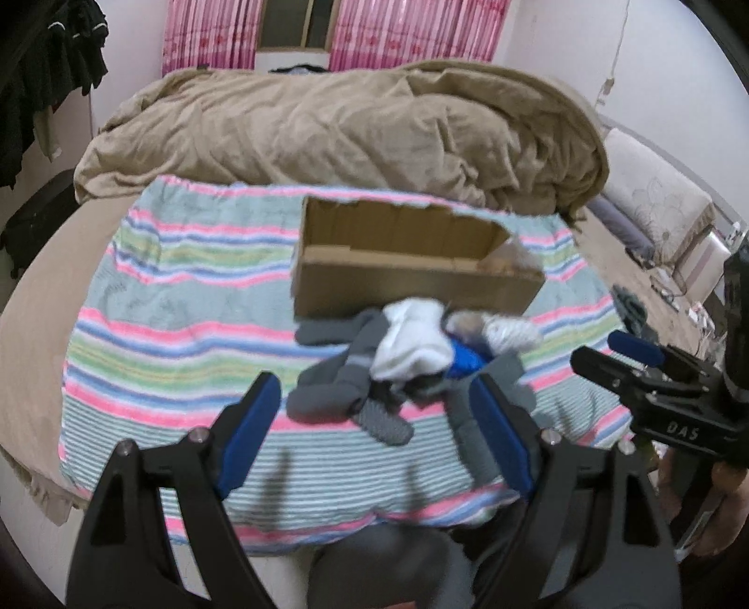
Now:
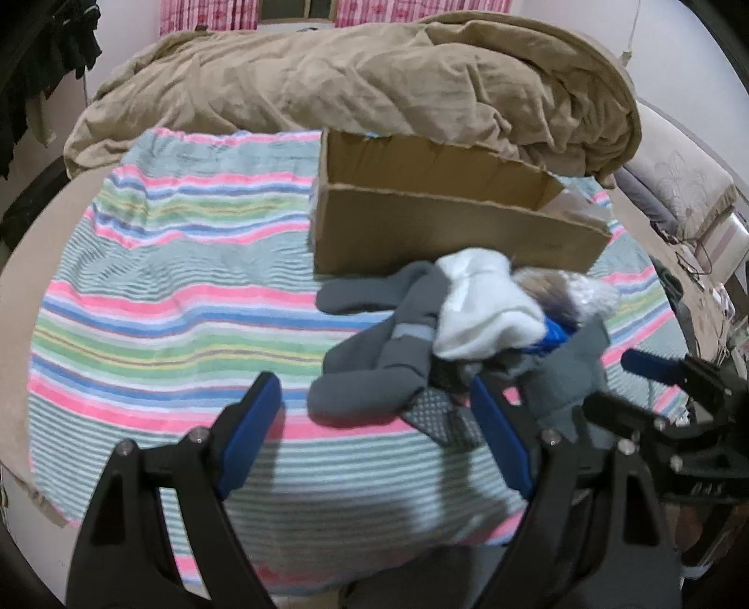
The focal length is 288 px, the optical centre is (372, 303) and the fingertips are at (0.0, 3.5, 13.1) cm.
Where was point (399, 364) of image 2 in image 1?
[347, 382]
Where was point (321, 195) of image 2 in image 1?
[298, 262]
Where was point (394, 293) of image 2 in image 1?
[352, 331]
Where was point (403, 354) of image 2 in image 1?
[350, 375]
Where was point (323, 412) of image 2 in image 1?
[296, 412]
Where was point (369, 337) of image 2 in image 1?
[330, 363]
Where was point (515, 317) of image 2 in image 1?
[424, 353]
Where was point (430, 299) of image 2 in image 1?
[373, 337]
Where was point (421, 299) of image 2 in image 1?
[366, 337]
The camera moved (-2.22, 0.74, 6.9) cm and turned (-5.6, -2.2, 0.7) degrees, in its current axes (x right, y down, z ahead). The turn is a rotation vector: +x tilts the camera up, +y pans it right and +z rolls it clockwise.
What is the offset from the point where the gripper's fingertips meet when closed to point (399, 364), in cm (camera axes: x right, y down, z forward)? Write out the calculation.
In image 1: (347, 382)
Lens distortion: small
With the camera's turn undone = (347, 382) rotated by (5.6, 2.2, -0.7) degrees = (359, 352)
Parallax in x = 359 - 399 = -40 px
Pixels from centre = 359 - 372 = -13 px
Depth = (focal length · move right - pixels from centre · move ahead) / parallax = (288 · (-2.22) - (-13) · 6.9) / (-40) = (-639.36 - (-89.7)) / (-40) = -549.66 / (-40) = 13.7 cm
Right of the camera = (x - centre x) · depth / focal length = (399 - 372) · 13.7 / 288 = 1.3 cm
Down from the camera = (y - centre y) · depth / focal length = (364 - 303) · 13.7 / 288 = 2.9 cm
Offset = (right, down, depth) - fingertips = (1.3, 2.9, 13.7) - (0.0, 3.5, 13.1) = (1.3, -0.6, 0.6) cm
Would the fingertips close on that exact spot? maybe
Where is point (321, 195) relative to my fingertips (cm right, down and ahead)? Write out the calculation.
In image 1: (298, 262)
Lens distortion: too large to triangulate
Estimated depth ≈ 14.7 cm
Right of the camera ≈ -2.8 cm
Down from the camera ≈ -5.9 cm
Offset = (right, down, depth) - fingertips = (-2.8, -5.9, 14.7) - (0.0, 3.5, 13.1) = (-2.8, -9.4, 1.6) cm
Would the fingertips close on that exact spot? no
